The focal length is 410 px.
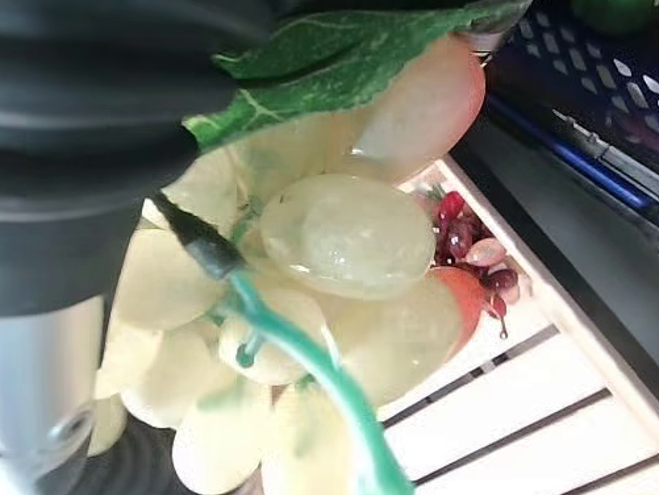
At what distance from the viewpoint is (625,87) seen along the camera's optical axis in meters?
0.352

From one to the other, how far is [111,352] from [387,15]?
0.363 feet

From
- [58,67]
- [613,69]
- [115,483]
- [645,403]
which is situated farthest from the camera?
[613,69]

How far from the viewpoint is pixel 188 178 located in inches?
3.95

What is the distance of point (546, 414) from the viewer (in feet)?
1.382

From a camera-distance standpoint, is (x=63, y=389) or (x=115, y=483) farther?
(x=115, y=483)

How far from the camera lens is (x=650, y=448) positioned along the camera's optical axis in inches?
15.14

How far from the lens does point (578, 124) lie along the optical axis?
33.1 cm

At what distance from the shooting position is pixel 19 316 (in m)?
0.071

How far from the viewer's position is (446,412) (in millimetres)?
465

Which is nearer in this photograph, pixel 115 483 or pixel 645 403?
pixel 115 483

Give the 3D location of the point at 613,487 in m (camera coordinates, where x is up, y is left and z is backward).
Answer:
(-0.240, -0.284, -0.400)

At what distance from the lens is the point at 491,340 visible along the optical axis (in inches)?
17.12

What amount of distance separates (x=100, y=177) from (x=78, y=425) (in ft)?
0.304

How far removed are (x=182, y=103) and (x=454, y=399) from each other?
0.475 meters

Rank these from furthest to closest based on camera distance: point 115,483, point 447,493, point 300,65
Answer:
1. point 447,493
2. point 115,483
3. point 300,65

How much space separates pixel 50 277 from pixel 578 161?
0.361 metres

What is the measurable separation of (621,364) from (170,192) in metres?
0.312

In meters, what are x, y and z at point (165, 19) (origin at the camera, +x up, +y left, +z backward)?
(0.024, 0.017, -0.045)

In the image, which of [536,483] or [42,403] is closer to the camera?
[42,403]

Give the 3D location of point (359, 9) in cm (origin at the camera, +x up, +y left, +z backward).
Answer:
(4.3, -0.6, -7.7)

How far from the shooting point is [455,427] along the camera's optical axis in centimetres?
46.3

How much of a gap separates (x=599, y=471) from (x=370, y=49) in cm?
49.3
